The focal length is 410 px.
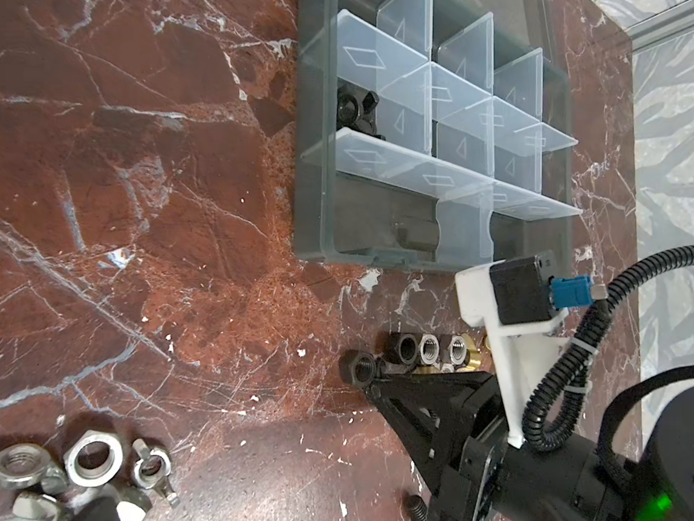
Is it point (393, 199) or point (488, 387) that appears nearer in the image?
point (488, 387)

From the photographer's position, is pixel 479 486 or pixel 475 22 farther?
pixel 475 22

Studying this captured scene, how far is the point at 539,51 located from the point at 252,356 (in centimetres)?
35.1

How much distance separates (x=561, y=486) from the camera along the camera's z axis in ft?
0.659

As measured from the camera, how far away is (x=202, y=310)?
0.768 ft

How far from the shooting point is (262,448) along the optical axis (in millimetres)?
249

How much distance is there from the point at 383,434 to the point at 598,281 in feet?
1.377

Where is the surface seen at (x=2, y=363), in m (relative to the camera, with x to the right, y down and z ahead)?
(-0.157, 0.044, 0.176)

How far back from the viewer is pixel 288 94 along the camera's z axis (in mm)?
283

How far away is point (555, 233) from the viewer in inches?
16.82

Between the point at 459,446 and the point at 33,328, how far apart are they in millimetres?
224

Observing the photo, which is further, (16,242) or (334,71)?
(334,71)

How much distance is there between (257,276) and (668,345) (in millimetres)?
717

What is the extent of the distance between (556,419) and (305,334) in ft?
0.510

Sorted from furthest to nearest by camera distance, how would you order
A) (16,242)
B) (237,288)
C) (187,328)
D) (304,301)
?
(304,301), (237,288), (187,328), (16,242)

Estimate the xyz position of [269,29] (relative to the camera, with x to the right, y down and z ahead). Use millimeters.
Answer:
(-52, -141, 277)

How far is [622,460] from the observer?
20.8 centimetres

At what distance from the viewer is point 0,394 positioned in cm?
17.4

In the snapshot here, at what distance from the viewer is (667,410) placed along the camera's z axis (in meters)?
0.147

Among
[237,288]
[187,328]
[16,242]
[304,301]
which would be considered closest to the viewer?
[16,242]

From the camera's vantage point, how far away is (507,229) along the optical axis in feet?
1.427

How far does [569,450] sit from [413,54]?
0.782 ft

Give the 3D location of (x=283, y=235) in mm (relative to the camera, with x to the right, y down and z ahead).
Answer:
(-43, -15, 272)
